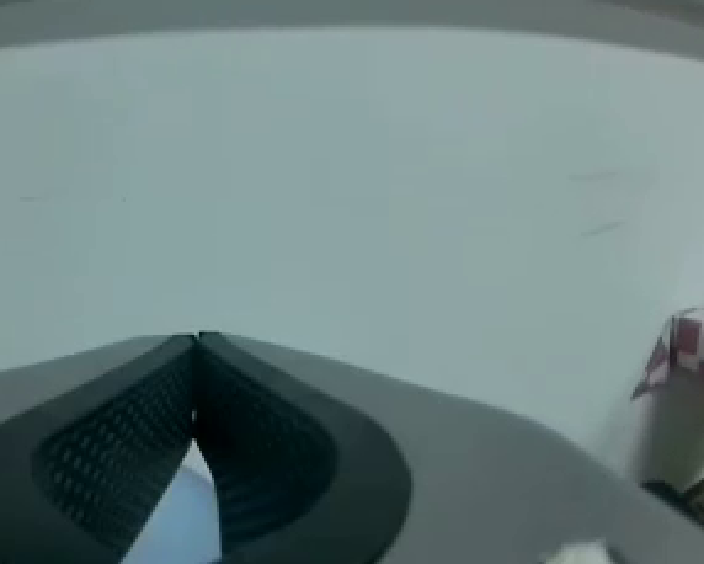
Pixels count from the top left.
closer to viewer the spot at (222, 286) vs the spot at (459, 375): the spot at (222, 286)
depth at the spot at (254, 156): 53.7 cm
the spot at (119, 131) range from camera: 46.7 cm
